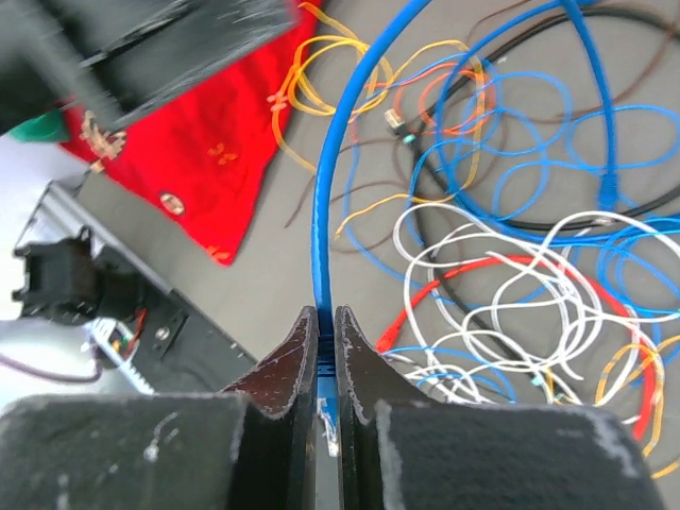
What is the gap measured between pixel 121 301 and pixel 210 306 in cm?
11.4

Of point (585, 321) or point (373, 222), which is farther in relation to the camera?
point (373, 222)

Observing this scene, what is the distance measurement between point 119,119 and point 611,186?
0.356m

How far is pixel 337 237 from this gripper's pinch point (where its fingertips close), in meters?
0.306

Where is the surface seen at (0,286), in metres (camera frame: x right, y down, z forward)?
(-0.332, 0.027, 0.403)

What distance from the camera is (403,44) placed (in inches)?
18.19

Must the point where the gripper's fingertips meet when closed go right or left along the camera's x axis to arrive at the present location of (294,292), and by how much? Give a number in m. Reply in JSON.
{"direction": "left", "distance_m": 0.046}

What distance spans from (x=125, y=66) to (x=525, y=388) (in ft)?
1.155

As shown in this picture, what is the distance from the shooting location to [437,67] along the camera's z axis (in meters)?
0.439

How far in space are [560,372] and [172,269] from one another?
1.505 ft

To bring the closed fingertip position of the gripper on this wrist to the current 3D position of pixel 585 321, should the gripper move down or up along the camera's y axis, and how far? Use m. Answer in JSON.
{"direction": "down", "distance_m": 0.031}

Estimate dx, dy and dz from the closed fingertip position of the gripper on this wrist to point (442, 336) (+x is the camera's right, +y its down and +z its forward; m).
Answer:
(0.098, 0.052, 0.235)

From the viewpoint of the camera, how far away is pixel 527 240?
0.368m

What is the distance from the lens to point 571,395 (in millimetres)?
325

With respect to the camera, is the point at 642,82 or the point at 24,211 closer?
the point at 642,82

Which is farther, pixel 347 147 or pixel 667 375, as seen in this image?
pixel 347 147

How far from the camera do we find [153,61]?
0.508 feet

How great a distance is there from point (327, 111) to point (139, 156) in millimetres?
224

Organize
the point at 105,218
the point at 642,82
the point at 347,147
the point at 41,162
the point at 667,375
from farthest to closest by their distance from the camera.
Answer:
the point at 41,162
the point at 105,218
the point at 347,147
the point at 642,82
the point at 667,375

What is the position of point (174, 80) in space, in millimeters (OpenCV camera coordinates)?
(-64, -69, 159)

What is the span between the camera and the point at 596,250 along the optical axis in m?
0.343

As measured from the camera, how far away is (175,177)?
482mm

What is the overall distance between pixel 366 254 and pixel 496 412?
15.75 inches

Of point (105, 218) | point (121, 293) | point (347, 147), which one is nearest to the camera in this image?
point (347, 147)

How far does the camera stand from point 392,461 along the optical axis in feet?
0.102

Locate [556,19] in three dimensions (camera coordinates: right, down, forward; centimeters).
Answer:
(20.6, -22.7, 39.1)

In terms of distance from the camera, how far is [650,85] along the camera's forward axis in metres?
0.350
